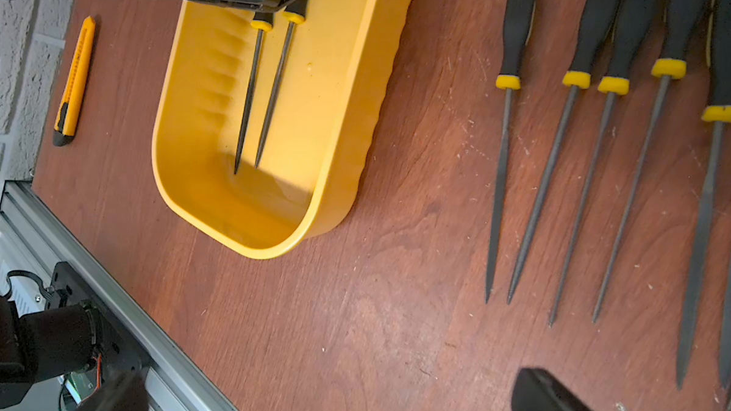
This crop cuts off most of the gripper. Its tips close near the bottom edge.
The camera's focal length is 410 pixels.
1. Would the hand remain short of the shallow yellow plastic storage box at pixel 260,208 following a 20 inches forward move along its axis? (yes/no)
No
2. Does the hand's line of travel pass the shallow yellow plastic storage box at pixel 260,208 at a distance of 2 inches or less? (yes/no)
No
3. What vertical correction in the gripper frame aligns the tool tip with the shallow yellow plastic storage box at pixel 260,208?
Down: 3.4 inches
